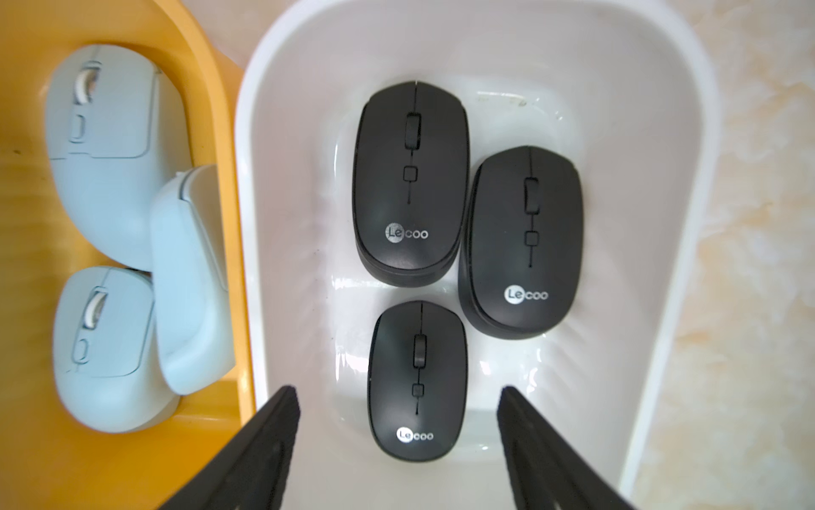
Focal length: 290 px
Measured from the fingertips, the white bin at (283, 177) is 97 mm away.
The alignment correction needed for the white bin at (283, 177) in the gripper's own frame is 51 mm left and 57 mm up.
